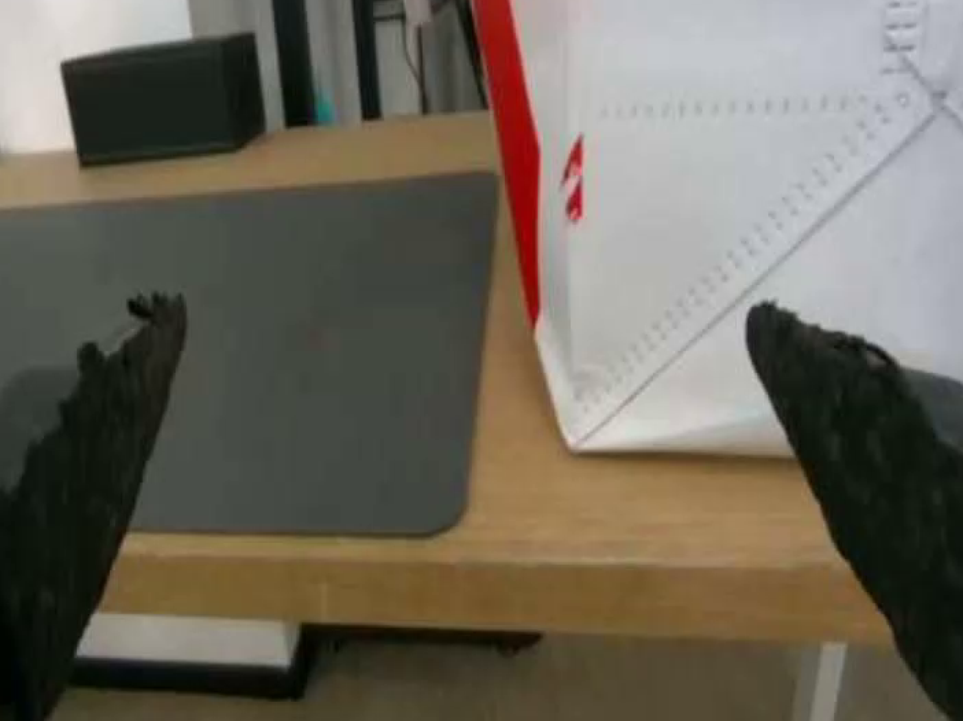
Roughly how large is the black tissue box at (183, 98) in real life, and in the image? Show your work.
Physical size ~ 22.5 cm
Edge pixels: (70, 113), (260, 89)
Size in pixels = sqrt((260 - 70)**2 + (113 - 89)**2) = 192 px
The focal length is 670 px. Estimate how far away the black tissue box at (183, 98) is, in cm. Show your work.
Depth = focal length * physical size / size in pixels = 670 * 22.5 / 192 = 78.5 cm
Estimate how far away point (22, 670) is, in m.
0.08
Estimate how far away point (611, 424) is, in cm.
24.6
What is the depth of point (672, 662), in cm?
122.8
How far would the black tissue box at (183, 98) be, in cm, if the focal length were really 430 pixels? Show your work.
Depth = focal length * physical size / size in pixels = 430 * 22.5 / 192 = 50.4 cm
